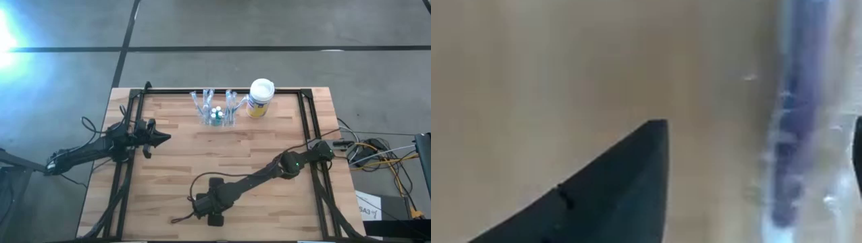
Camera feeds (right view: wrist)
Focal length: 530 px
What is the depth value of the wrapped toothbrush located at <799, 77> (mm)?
105 mm

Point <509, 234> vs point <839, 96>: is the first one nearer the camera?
yes

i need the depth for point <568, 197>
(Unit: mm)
75 mm

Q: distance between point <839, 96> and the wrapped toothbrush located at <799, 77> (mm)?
9 mm

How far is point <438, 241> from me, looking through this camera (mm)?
126 mm

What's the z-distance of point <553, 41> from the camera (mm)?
109 mm

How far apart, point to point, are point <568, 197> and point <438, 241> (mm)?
64 mm

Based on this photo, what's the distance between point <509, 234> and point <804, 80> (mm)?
65 mm

